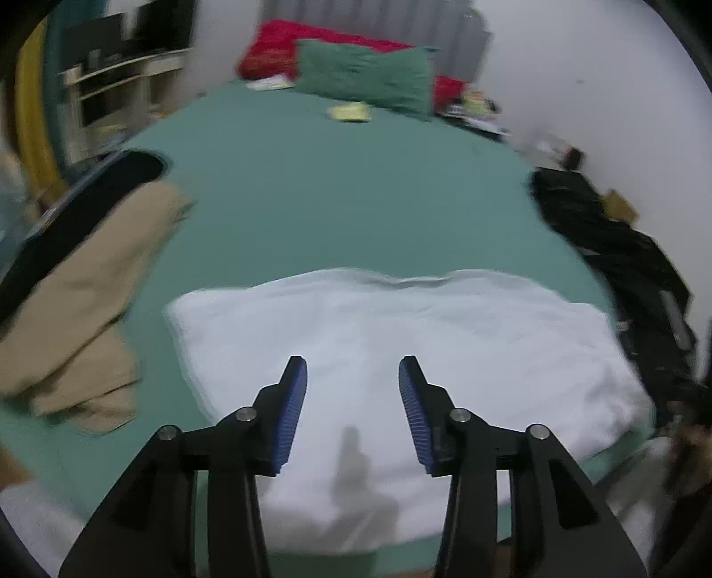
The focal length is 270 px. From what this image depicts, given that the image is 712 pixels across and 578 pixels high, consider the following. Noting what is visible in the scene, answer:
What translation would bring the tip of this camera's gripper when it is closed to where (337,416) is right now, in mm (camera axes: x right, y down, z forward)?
(-11, 59, 59)

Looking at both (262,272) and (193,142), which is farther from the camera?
(193,142)

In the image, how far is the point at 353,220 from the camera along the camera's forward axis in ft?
1.151

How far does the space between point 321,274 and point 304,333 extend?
71 millimetres

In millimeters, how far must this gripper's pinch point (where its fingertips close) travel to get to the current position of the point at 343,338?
105

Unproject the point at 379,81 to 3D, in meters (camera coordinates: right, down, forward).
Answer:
(0.109, -0.840, 0.860)

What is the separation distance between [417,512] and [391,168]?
1.741ft

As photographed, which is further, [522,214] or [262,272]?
[522,214]

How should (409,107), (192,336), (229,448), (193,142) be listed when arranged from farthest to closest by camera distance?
(409,107) > (193,142) > (192,336) > (229,448)

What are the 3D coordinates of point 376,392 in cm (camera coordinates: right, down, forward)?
(1.9, 8.1, 20.9)

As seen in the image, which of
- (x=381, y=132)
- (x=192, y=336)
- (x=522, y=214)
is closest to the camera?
(x=192, y=336)

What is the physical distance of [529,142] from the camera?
5.358ft

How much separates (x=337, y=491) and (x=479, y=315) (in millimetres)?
231

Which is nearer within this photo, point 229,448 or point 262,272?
point 229,448

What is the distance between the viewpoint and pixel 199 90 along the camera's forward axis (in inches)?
48.96

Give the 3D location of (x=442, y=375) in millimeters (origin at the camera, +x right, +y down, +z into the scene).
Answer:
(81, 75, 229)

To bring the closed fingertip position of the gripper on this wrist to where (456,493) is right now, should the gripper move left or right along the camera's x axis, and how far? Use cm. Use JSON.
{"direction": "right", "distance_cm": 2.4}

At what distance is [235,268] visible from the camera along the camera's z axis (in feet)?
0.850

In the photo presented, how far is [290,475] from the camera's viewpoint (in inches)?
6.03

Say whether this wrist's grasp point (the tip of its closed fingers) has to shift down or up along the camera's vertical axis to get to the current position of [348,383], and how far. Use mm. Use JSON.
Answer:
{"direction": "down", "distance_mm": 39}

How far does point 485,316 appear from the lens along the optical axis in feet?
0.934

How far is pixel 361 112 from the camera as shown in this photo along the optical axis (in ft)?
2.249

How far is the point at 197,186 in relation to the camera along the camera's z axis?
0.339 meters

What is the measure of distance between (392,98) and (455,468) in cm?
116.6

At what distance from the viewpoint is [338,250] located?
307 millimetres

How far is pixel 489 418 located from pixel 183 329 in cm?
27.7

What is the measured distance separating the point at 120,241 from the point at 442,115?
4.363 feet
